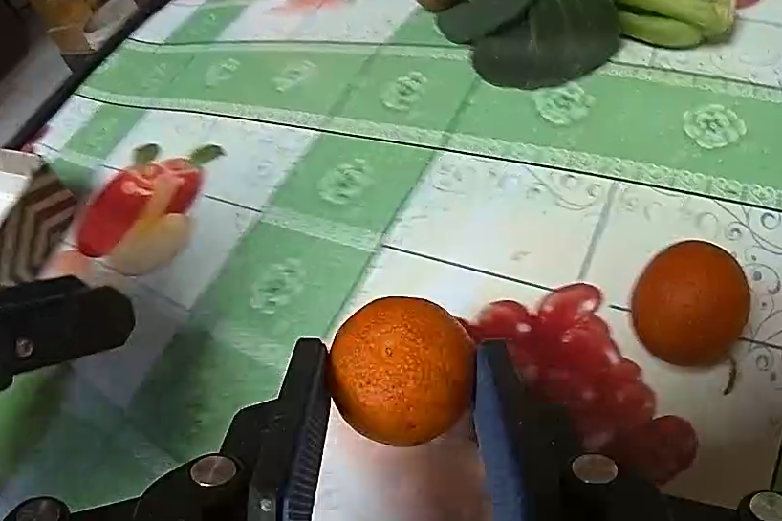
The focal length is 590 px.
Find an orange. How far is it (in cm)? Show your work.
Position in the image: (403, 359)
Edge pixels: (401, 297), (401, 445)
Size in pixels = 445 − 297 = 148 px
True size ≈ 2.9 cm
Distance from the camera = focal length × true size / size in pixels = 590 × 2.9 / 148 = 11.6 cm
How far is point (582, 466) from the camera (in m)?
0.08
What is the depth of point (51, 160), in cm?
33.2
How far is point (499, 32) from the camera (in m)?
0.24
